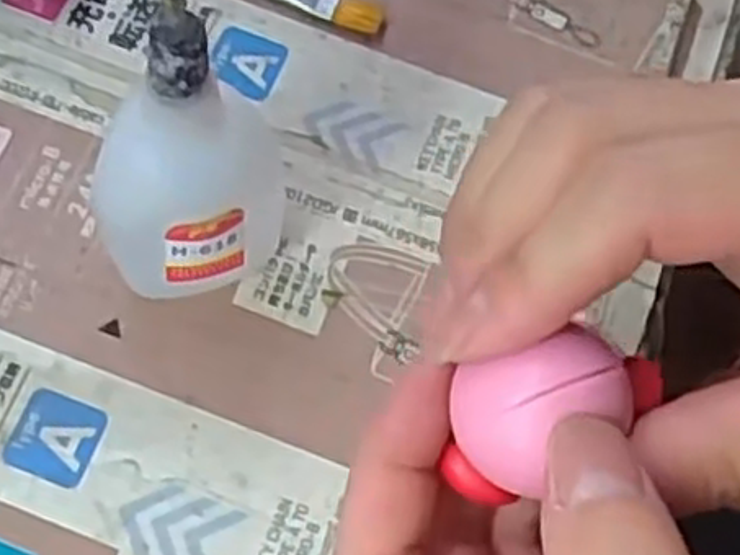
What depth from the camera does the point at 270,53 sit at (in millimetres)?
305

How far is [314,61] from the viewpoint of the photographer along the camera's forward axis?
30.6 centimetres

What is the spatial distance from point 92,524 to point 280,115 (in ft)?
0.391

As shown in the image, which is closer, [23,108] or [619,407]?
[619,407]

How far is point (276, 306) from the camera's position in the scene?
278 mm

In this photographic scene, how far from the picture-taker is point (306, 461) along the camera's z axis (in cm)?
26.3

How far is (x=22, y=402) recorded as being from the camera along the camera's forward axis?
0.261 meters

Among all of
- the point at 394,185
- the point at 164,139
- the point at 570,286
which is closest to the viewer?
the point at 570,286

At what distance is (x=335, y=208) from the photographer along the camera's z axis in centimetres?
28.9

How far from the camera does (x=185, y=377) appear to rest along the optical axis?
10.52 inches

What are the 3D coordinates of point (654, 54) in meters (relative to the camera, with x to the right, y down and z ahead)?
(0.083, -0.065, 0.316)

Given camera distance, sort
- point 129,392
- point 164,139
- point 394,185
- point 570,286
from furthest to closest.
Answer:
point 394,185 > point 129,392 > point 164,139 > point 570,286

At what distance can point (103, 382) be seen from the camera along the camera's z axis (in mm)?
265

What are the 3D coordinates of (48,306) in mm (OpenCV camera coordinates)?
(-81, 7, 271)

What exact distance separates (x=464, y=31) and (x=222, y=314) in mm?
112

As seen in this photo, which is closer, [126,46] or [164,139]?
[164,139]

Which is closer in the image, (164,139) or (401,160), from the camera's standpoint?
(164,139)

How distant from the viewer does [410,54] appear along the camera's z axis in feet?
1.018

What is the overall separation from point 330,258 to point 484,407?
0.389ft

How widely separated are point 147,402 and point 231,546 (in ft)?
0.132

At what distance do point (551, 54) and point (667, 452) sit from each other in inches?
6.67

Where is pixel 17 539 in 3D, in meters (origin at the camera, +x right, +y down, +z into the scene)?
(-0.081, 0.060, 0.250)

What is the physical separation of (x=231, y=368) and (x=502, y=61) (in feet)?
0.392
